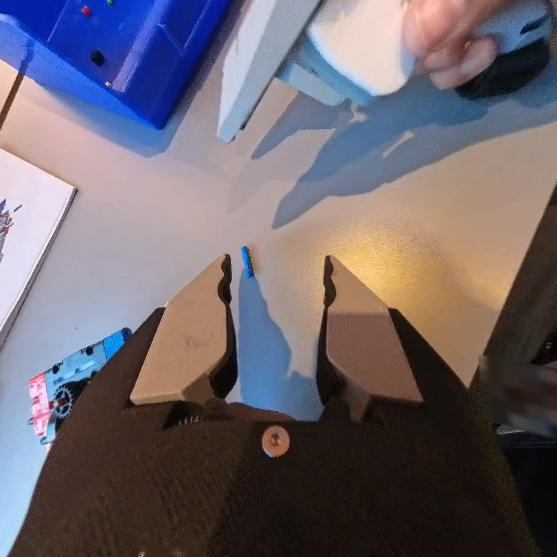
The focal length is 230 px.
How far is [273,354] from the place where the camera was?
0.164 meters

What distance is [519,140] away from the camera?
0.136 m

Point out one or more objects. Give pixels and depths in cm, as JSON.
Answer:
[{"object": "blue parts bin", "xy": [105, 60], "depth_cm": 26.4}, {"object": "open instruction booklet", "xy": [27, 235], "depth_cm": 26.3}, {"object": "small blue lego pin", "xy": [247, 262], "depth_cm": 17.4}]

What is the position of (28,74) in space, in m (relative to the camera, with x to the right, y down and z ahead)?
(-0.300, -0.245, 0.281)

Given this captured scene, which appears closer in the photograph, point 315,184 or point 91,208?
point 315,184

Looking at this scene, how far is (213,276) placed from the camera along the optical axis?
10.9cm

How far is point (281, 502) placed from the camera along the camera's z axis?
0.042 metres

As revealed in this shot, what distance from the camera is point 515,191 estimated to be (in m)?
0.134

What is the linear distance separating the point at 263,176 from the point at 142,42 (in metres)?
0.129

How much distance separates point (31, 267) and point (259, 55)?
31.6 cm

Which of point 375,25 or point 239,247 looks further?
point 239,247

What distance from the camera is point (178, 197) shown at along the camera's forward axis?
209 mm

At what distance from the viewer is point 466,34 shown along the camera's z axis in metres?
0.099

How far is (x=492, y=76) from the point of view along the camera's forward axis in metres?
0.123

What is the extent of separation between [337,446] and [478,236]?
149 millimetres

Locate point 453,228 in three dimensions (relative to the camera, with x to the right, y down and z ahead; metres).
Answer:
(0.105, -0.030, 0.141)

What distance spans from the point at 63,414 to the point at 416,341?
7.67 inches

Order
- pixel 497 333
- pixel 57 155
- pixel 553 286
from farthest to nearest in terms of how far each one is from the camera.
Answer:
pixel 57 155
pixel 553 286
pixel 497 333
